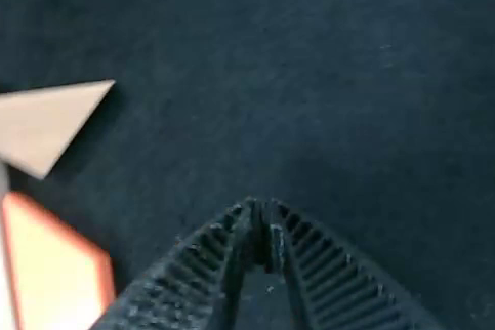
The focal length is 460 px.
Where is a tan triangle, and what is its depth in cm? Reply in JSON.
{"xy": [40, 123], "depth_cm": 14.8}
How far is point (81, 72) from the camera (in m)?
0.154
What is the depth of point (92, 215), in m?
0.148
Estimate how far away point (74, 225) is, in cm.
14.8
